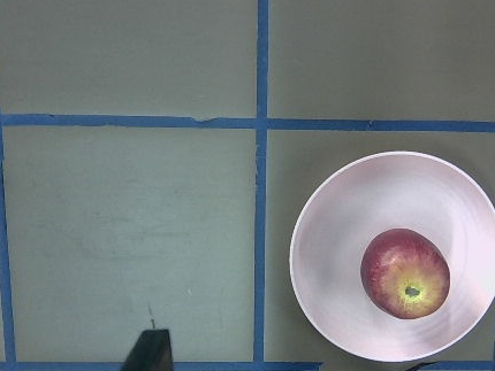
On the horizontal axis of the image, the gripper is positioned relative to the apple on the left.
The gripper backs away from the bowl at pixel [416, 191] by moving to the left.
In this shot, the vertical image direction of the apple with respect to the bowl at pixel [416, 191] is down.
